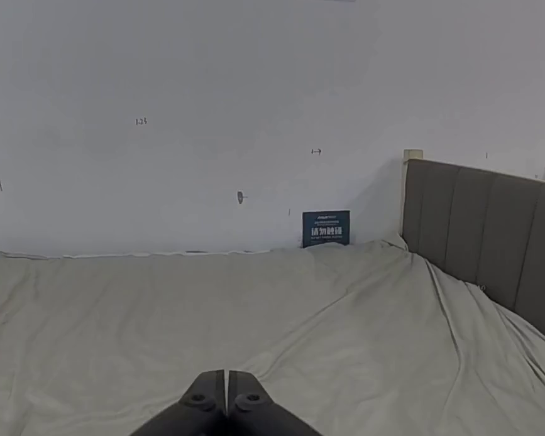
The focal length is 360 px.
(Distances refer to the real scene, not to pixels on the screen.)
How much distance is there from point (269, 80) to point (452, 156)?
0.77 meters

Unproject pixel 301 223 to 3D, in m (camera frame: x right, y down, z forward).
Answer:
(0.105, 0.019, 1.290)

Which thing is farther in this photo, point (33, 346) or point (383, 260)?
point (383, 260)

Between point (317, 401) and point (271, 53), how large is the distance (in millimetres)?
1076

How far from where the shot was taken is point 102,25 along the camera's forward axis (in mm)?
1059

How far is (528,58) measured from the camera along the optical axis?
1238mm

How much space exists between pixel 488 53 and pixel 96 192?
1652mm

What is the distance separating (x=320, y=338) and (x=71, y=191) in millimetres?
1042

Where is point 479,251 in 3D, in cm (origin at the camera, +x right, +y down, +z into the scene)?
(48.9, 7.7, 75.5)

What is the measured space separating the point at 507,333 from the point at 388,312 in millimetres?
257

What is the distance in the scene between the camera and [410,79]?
121.8cm

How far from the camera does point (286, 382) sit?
1.719 feet

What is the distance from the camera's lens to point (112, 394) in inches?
18.54

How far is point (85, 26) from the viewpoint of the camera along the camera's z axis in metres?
1.05

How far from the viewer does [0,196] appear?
1.14m

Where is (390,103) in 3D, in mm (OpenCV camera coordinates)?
(440, -415, 1231)

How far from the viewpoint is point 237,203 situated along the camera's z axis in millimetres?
1253

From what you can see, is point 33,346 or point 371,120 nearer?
point 33,346

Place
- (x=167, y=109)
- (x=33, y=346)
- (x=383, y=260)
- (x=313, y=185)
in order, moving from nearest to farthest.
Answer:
(x=33, y=346) < (x=383, y=260) < (x=167, y=109) < (x=313, y=185)

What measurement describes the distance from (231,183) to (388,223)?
608 mm

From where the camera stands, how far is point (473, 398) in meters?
0.45

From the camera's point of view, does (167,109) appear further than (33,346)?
Yes

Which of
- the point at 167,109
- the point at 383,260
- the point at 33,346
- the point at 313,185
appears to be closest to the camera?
the point at 33,346
